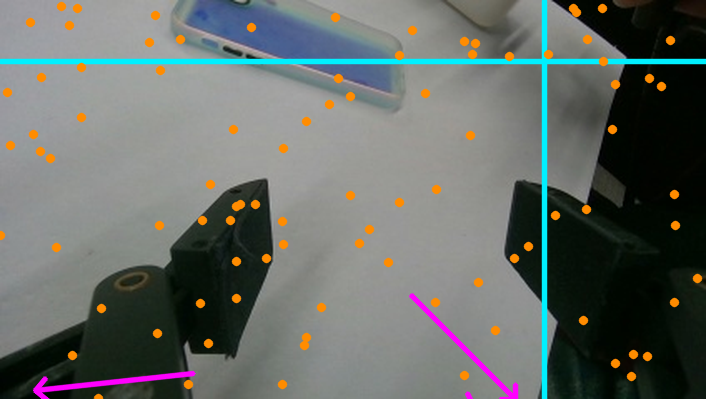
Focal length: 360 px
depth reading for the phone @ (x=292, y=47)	0.24 m.
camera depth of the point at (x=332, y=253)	0.17 m.
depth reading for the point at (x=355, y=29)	0.28 m.
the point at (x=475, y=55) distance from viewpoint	0.33 m.
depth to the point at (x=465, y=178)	0.24 m.
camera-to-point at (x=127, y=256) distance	0.14 m.
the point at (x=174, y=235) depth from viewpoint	0.15 m.
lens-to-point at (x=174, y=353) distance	0.05 m.
